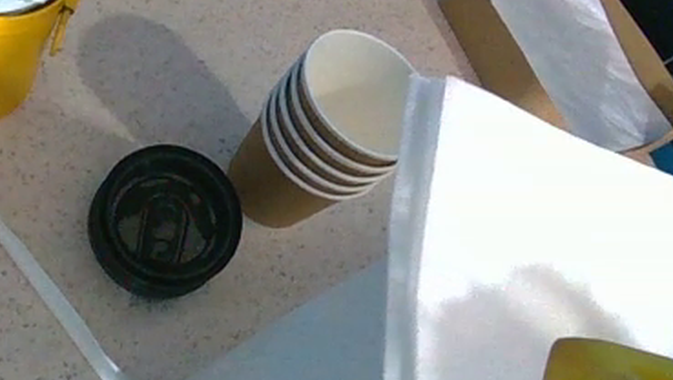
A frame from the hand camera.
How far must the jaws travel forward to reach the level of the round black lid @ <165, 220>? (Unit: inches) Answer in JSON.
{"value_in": 11.7}
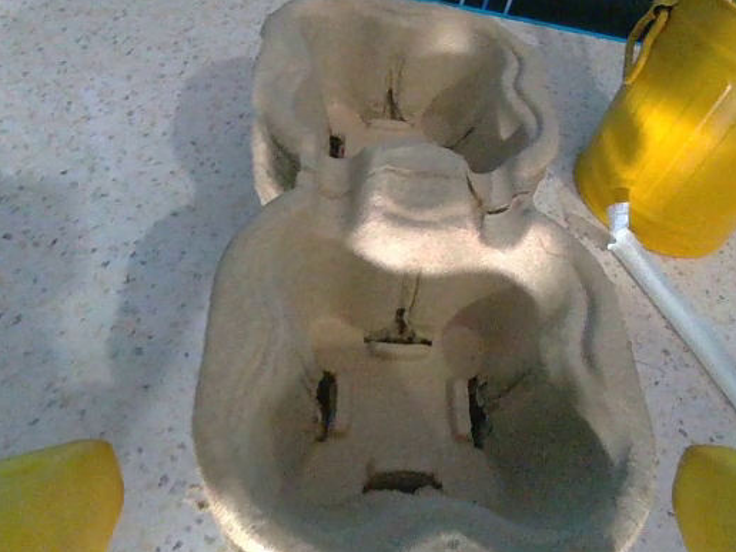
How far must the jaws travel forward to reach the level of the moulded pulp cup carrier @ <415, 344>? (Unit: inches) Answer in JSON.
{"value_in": 3.1}
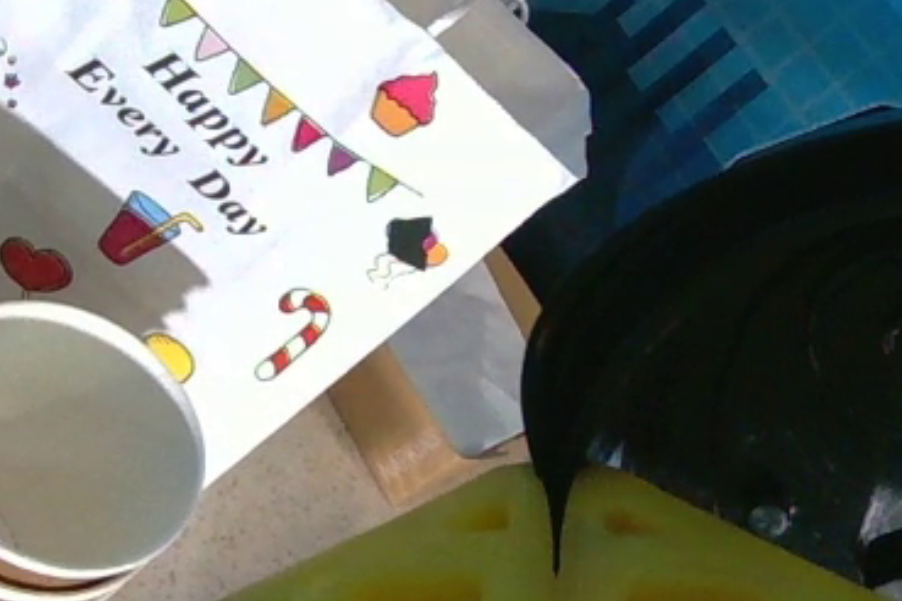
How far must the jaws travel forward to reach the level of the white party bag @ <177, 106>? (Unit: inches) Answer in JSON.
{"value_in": 9.4}
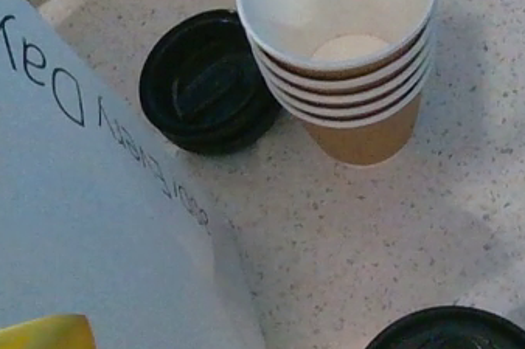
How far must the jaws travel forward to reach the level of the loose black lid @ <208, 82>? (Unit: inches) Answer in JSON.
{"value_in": 11.4}
